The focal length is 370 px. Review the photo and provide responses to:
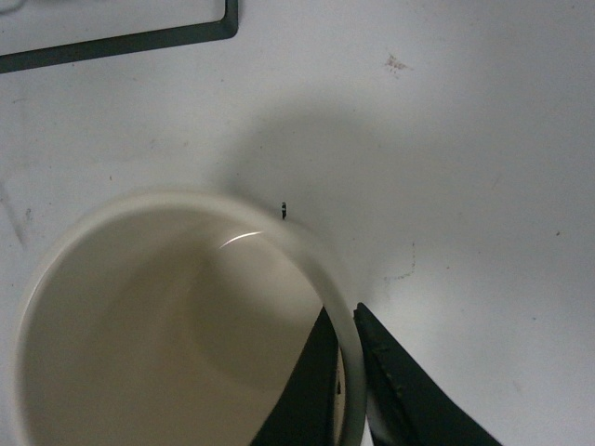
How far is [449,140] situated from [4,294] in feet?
0.809

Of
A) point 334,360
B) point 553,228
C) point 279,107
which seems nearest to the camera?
point 334,360

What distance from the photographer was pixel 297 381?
0.069 m

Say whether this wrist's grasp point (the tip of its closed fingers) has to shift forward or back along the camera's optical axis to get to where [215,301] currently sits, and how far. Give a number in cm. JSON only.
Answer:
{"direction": "forward", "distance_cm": 6.1}

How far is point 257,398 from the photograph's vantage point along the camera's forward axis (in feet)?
0.510

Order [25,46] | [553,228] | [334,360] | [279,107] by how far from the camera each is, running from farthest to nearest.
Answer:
[25,46] → [279,107] → [553,228] → [334,360]

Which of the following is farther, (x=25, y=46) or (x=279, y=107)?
(x=25, y=46)

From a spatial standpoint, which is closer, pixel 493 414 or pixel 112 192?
pixel 493 414

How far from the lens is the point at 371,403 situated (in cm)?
7.9

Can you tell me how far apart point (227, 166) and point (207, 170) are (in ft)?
0.034

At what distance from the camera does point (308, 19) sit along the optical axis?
0.177m

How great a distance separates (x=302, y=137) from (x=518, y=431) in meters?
0.156

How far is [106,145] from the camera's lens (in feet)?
0.637

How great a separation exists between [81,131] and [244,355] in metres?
0.147

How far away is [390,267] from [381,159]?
4.8 centimetres

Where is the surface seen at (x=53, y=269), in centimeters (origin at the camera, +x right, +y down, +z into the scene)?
(-6.2, 1.1, 9.2)

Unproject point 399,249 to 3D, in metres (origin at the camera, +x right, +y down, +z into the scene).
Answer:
(0.045, 0.010, 0.163)

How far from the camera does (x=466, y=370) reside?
15.6cm

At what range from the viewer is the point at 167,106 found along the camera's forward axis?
18.8 cm

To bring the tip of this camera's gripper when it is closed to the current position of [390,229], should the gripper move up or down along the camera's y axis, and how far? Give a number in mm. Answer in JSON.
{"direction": "up", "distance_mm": 22}

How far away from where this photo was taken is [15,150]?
206 mm

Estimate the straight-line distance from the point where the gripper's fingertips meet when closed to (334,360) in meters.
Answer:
0.027

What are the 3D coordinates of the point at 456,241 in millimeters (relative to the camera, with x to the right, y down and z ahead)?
(68, 6, 159)

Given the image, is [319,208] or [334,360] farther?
[319,208]

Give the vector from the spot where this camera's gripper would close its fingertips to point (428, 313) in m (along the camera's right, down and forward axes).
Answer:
(0.048, 0.015, 0.059)

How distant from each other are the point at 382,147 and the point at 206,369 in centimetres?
12.4

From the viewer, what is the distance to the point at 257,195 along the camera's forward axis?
0.581 ft
